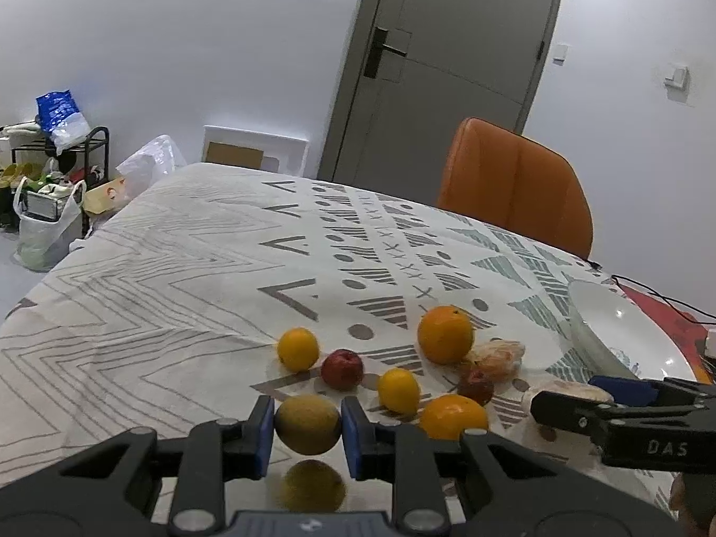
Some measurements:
> Could you tell me the width of the smaller yellow-orange fruit at column 297, row 349? In inches, please.
0.9 inches
> Which is nearest the camera out of the small yellow-green fruit at column 306, row 420 and the smaller yellow-orange fruit at column 297, row 349?
The small yellow-green fruit
